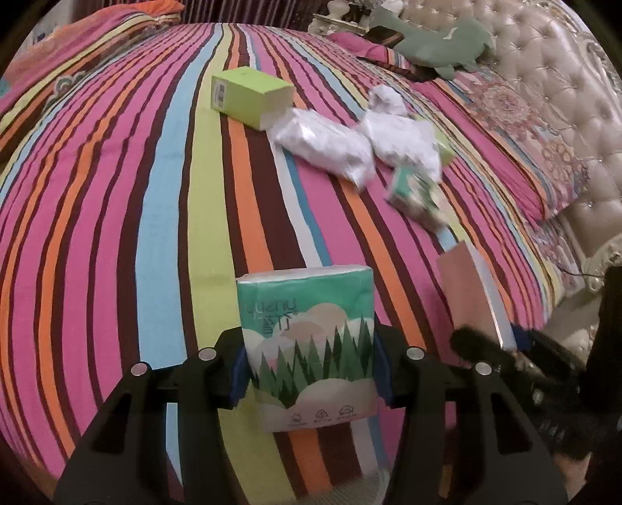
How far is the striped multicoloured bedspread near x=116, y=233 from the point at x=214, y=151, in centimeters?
roughly 11.6 cm
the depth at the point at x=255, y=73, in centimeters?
roughly 21.6 cm
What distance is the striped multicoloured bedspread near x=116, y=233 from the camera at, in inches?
roughly 5.1 in
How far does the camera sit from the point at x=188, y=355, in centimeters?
roughly 11.2 cm
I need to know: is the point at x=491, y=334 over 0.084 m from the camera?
yep
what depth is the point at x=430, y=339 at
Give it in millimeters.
roughly 163 mm
